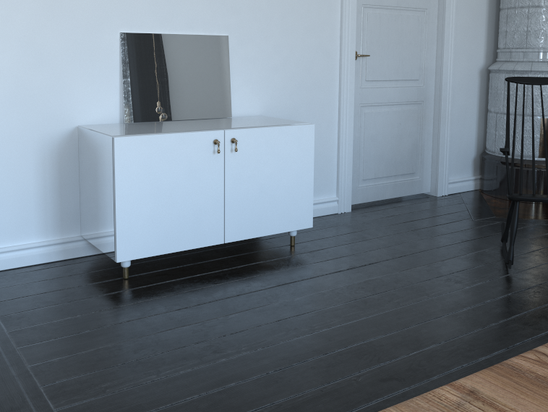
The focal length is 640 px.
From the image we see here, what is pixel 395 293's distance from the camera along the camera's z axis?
3109 mm

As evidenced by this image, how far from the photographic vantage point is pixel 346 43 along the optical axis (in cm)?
434

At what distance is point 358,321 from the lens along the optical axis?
2.79 metres

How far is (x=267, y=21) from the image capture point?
3974 mm

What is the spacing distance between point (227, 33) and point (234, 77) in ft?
0.91

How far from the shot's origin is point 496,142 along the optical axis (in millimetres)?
5113

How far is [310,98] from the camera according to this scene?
4.29 metres

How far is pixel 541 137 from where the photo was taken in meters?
4.88

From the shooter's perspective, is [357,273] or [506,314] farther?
[357,273]

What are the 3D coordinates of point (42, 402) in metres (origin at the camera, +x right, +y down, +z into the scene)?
(-0.75, 0.63, 2.14)

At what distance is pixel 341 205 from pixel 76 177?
6.34 feet

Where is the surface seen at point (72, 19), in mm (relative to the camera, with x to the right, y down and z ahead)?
(-1072, -985, 3295)

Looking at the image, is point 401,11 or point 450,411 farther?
point 401,11

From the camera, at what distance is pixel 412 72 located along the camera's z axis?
192 inches

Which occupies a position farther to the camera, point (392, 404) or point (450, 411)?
point (392, 404)

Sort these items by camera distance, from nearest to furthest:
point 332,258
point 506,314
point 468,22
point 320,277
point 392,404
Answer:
point 392,404 → point 506,314 → point 320,277 → point 332,258 → point 468,22

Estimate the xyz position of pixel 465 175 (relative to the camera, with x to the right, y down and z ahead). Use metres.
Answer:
(1.62, -0.26, 5.38)

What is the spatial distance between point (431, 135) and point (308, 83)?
137 cm

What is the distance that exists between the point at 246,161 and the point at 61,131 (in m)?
1.00

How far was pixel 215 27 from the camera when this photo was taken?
3.78 m

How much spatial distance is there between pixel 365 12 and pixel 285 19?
0.76m

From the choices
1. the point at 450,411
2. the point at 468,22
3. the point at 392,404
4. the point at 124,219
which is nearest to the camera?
the point at 450,411

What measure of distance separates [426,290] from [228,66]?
5.81 ft
